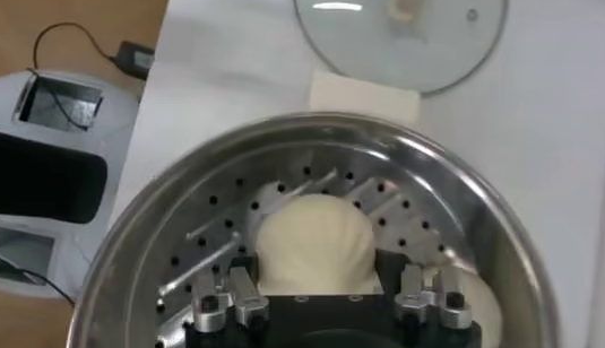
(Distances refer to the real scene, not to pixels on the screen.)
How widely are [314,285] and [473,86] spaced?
372mm

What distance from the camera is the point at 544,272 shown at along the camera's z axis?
236 millimetres

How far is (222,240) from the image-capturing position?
29.1 centimetres

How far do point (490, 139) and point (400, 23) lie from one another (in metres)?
0.187

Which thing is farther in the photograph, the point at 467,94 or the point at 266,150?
the point at 467,94

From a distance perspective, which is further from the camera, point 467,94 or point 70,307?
point 70,307

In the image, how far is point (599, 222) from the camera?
47.0 centimetres

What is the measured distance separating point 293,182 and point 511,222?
15.6 cm

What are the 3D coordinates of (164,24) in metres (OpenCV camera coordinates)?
(-0.173, -0.188, 0.465)

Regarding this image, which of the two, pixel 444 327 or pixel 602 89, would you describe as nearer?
pixel 444 327

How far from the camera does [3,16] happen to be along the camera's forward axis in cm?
120.4

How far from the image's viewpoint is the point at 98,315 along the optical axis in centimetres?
22.7

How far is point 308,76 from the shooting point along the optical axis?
466 millimetres

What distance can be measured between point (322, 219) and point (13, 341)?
127.0 cm

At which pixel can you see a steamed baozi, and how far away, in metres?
(317, 246), 0.236 metres

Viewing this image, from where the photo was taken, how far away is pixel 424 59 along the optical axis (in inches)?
18.62

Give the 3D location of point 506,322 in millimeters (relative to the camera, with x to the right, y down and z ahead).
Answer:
(142, 104, 257)

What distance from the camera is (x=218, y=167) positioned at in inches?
10.91
